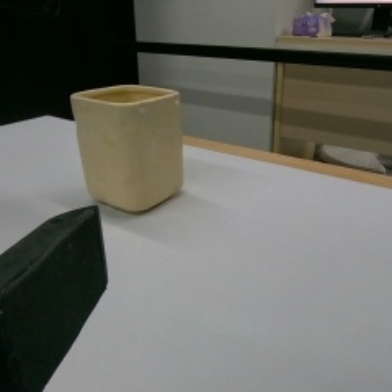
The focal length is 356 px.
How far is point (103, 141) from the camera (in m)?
0.32
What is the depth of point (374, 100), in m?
1.36
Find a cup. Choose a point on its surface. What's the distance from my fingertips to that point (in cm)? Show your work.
Where the fingertips would meet: at (269, 216), depth ≈ 11.2 cm
Cup: at (128, 148), depth ≈ 31.2 cm
Ahead = object depth - fingertip depth = 31.2 - 11.2 = 20.0 cm
Right of the fingertips ≈ -10.8 cm
Down from the fingertips ≈ -4.9 cm
Total distance = sqrt(ahead^2 + right^2 + down^2) = sqrt(20.0^2 + (-10.8)^2 + (-4.9)^2) = 23.3 cm
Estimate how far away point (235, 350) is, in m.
0.21
